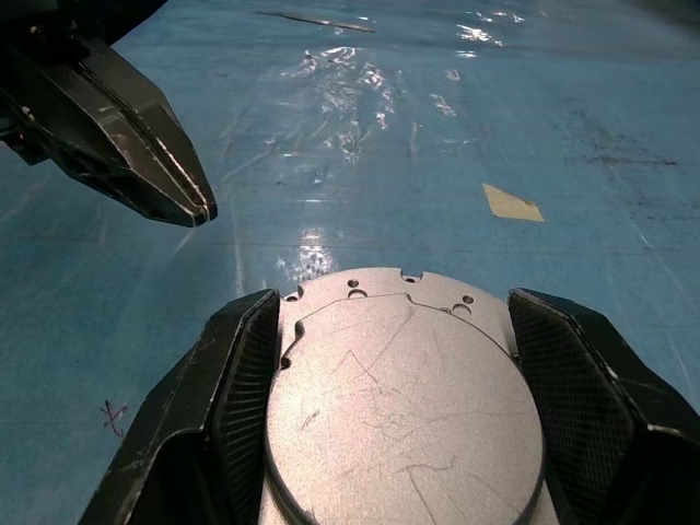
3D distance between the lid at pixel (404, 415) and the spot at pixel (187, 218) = 7 cm
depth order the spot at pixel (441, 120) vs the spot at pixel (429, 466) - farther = the spot at pixel (441, 120)
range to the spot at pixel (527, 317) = 9 cm
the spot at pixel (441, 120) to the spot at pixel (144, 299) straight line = 21 cm
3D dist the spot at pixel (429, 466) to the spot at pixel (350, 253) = 12 cm
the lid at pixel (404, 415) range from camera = 8 cm
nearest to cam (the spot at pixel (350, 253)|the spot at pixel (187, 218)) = the spot at pixel (187, 218)
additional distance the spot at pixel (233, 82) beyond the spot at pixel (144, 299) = 14 cm
